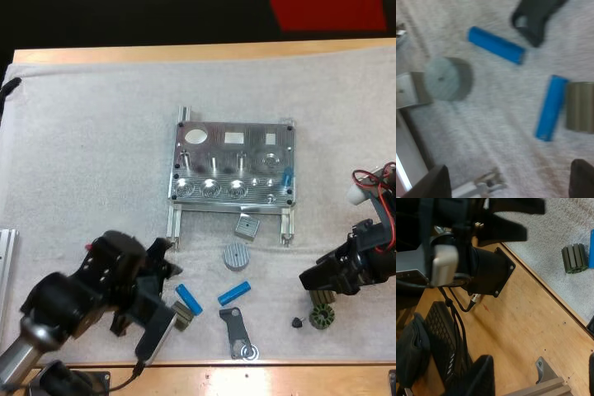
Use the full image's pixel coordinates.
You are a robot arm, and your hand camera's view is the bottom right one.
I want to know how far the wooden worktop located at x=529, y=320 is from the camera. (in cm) About 52.6 cm from the camera.
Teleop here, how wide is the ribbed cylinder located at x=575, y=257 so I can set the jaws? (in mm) Looks like 43 mm.
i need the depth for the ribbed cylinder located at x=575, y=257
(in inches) Depth: 16.9 in.
